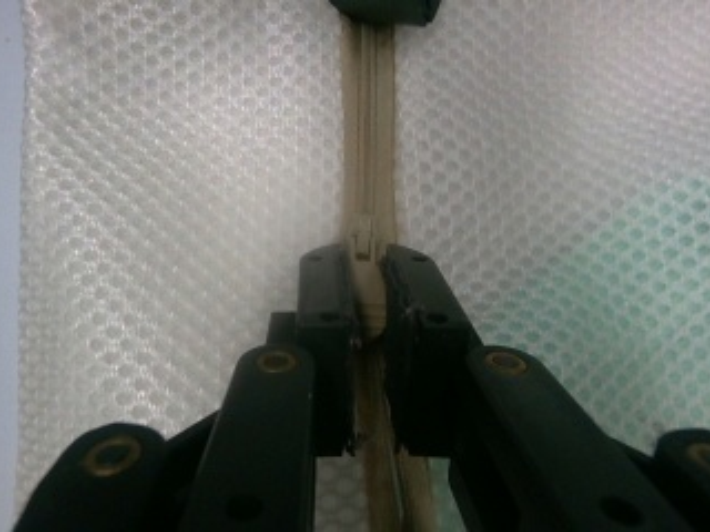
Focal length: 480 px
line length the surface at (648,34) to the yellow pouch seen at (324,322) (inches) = No yellow pouch visible
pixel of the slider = (360,238)
